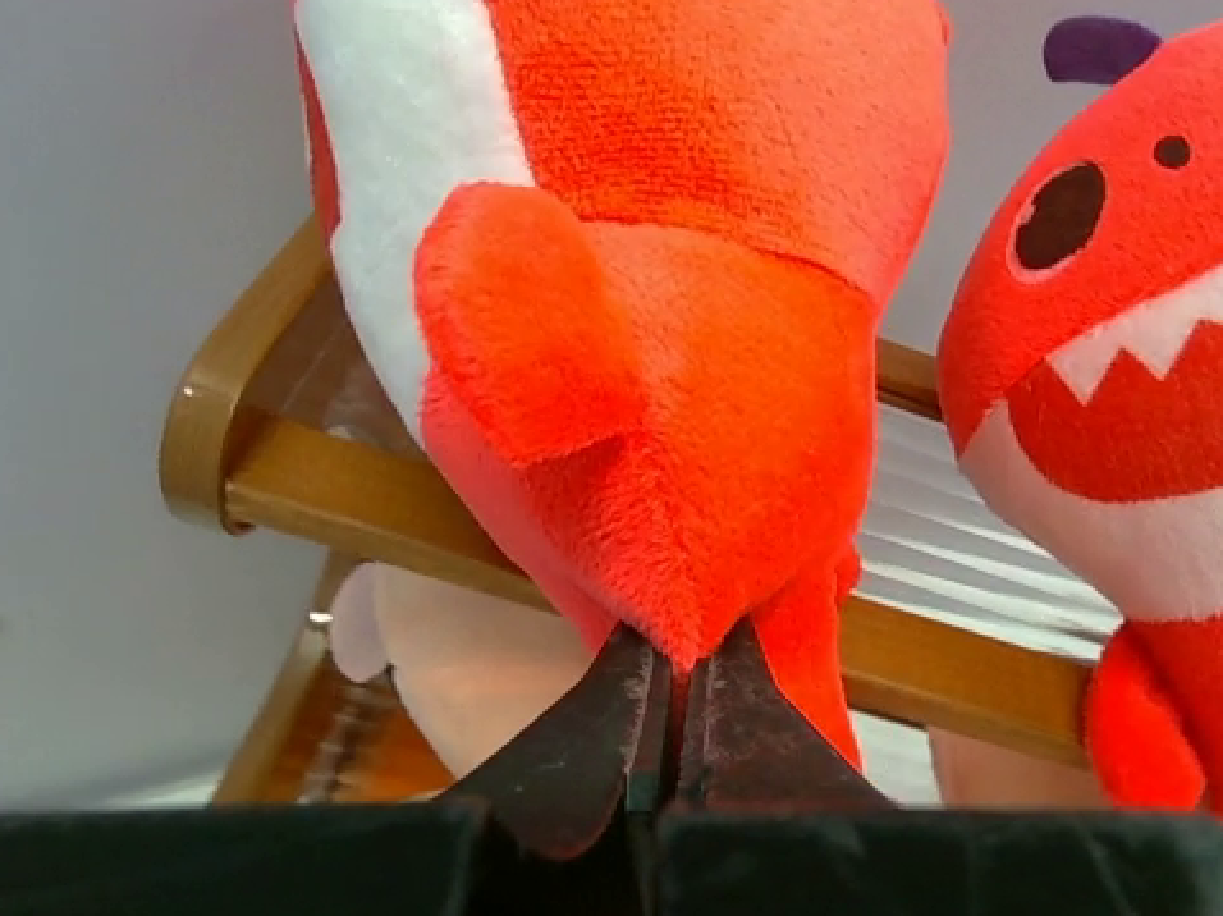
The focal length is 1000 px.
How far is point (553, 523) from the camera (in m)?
0.127
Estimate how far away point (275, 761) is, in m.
0.265
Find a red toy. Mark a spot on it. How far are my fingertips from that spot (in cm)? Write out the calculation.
Where the fingertips would meet: at (691, 617), depth ≈ 14.9 cm
Red toy: at (630, 121), depth ≈ 13.0 cm
Forward = object depth − fingertip depth = 13.0 − 14.9 = -1.9 cm
Right of the fingertips ≈ -0.7 cm
Down from the fingertips ≈ -6.7 cm
Distance = √(forward² + right² + down²) = √((-1.9)² + (-0.7)² + (-6.7)²) = 7.0 cm
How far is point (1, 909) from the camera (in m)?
0.032
